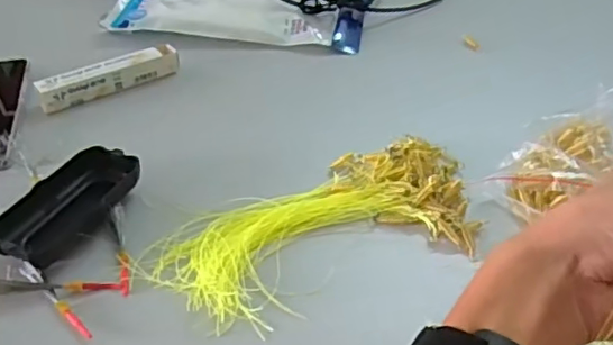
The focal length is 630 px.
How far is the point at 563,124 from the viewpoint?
53.8 cm

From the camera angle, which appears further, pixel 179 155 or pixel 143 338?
pixel 179 155

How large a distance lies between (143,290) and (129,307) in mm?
15

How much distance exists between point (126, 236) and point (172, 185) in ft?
0.682

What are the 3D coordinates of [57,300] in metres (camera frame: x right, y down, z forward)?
(-0.153, 0.079, 0.391)

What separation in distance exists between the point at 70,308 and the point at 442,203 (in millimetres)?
257

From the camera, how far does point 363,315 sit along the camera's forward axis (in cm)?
39.1

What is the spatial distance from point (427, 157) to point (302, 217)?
114 mm

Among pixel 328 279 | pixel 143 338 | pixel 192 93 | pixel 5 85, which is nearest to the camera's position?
pixel 143 338

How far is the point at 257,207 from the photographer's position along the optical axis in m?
0.452

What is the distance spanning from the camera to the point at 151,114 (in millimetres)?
605

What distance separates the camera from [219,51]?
0.639 meters

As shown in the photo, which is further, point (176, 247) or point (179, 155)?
point (179, 155)

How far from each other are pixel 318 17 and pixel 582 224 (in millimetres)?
451

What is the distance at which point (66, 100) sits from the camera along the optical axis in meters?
0.557

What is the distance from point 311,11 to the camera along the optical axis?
68.6 centimetres

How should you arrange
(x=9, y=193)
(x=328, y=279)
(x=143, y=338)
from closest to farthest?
1. (x=143, y=338)
2. (x=328, y=279)
3. (x=9, y=193)

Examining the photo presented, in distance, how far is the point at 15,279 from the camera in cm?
39.5

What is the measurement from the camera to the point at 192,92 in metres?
0.633

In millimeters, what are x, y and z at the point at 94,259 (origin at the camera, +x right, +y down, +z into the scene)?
(-139, 57, 417)

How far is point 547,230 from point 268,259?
0.188 metres

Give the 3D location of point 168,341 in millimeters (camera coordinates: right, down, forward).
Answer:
(-81, 99, 372)

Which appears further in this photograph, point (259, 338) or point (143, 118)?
point (143, 118)
